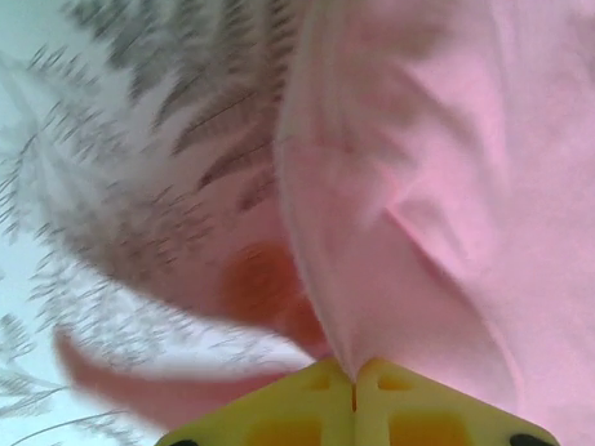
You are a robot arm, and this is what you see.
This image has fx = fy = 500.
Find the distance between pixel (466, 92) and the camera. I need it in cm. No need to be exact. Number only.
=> 26
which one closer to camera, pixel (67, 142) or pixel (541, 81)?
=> pixel (67, 142)
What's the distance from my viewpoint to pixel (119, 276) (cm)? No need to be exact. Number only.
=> 21
